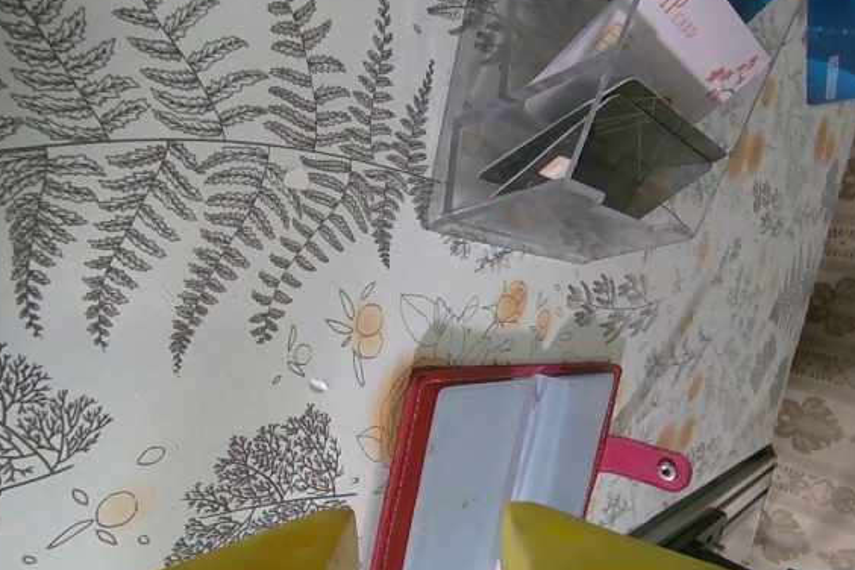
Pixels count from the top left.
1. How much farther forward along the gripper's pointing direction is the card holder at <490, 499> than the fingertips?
approximately 4.4 in
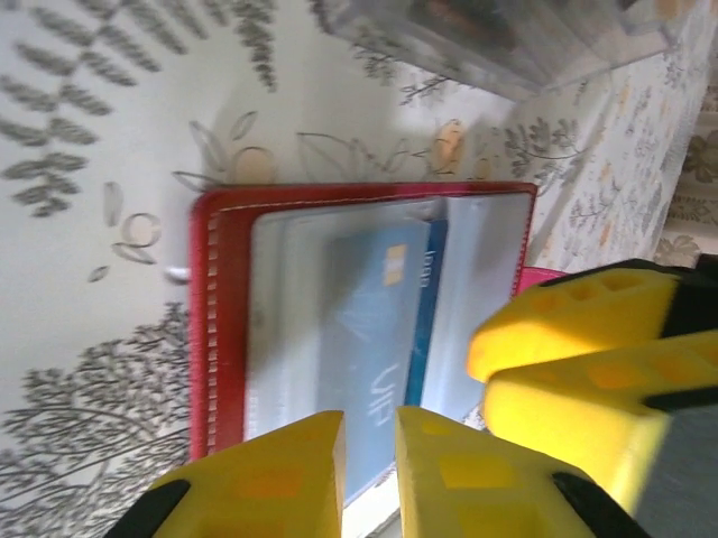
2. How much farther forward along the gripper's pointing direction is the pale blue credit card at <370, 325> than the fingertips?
approximately 1.2 in
